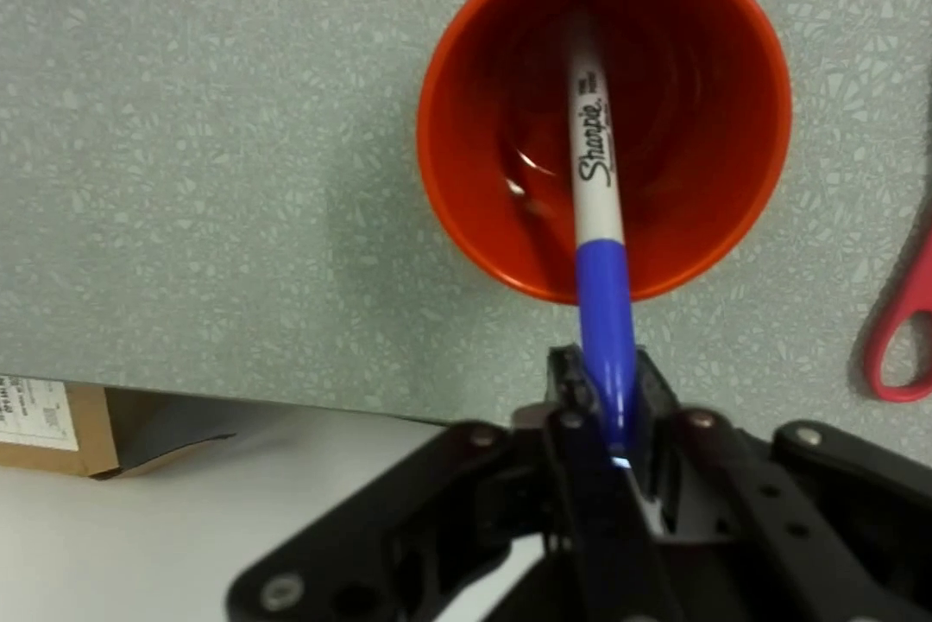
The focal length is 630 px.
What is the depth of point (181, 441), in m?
0.627
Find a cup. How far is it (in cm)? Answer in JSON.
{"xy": [694, 57], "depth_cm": 17.9}
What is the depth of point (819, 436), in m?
0.118
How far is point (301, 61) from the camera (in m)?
0.238
